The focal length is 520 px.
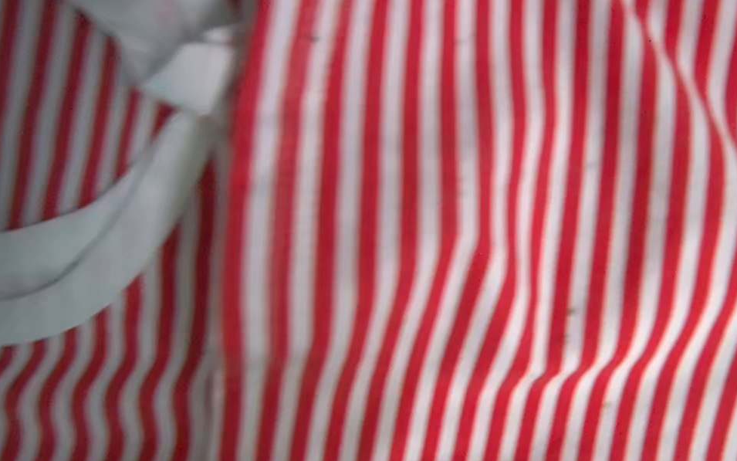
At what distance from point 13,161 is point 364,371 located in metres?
0.114

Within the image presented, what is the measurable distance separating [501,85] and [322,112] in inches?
1.91

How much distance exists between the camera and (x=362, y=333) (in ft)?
0.496

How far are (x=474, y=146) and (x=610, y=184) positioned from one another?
40 millimetres

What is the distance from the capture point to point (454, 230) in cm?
14.3

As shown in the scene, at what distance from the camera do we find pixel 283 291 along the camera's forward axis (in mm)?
155

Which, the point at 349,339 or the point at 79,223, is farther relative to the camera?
the point at 79,223

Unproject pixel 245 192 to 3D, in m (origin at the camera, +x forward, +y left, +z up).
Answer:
(0.155, 0.030, 0.008)

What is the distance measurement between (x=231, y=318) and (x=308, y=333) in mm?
22

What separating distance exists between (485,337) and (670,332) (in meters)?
0.055

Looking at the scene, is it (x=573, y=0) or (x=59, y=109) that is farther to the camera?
(x=59, y=109)

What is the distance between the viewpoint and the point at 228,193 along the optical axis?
0.159 m

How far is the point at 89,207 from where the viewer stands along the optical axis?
179mm

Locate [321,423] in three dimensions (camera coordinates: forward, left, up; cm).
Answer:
(15.9, 1.3, -5.5)

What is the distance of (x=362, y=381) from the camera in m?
0.154

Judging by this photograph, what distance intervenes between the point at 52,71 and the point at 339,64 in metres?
0.080

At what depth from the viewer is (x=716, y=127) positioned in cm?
13.2

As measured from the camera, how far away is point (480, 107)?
0.145m

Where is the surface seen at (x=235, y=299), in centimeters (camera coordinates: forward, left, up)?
(15.9, 3.5, -1.9)

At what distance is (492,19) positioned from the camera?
146 mm

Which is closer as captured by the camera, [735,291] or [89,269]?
[735,291]
